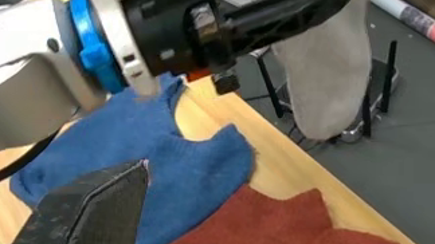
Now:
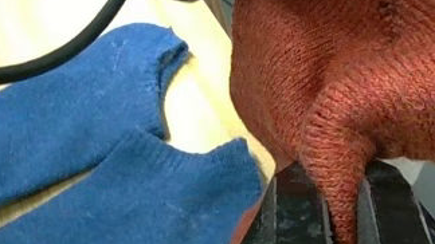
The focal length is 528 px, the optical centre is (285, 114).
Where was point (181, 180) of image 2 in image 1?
[198, 156]
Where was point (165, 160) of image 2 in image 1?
[185, 148]
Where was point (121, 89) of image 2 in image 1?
[145, 115]
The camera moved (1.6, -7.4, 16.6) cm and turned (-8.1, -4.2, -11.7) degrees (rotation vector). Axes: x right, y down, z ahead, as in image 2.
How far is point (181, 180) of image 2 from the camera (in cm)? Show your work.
Same point in image 1: (198, 156)
Lens distortion: small
Without the rotation = (198, 156) rotated by (8.1, 4.2, 11.7) degrees = (238, 67)
Parallax in y = 67 − 180 = -113 px
Pixels from centre = 67 − 114 = -47 px
Depth = (focal length × move down − pixels from centre × move ahead) ÷ parallax = (528 × (-7.4) − (-47) × 16.6) ÷ (-113) = (-3907.2 − (-780.2)) ÷ (-113) = -3127 ÷ (-113) = 27.7 cm
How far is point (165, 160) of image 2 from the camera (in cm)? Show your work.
Same point in image 1: (185, 148)
Lens distortion: small
Without the rotation = (185, 148) rotated by (8.1, 4.2, 11.7) degrees = (227, 57)
Parallax in y = 57 − 160 = -103 px
Pixels from centre = 57 − 114 = -57 px
Depth = (focal length × move down − pixels from centre × move ahead) ÷ parallax = (528 × (-7.4) − (-57) × 16.6) ÷ (-103) = (-3907.2 − (-946.2)) ÷ (-103) = -2961 ÷ (-103) = 28.7 cm
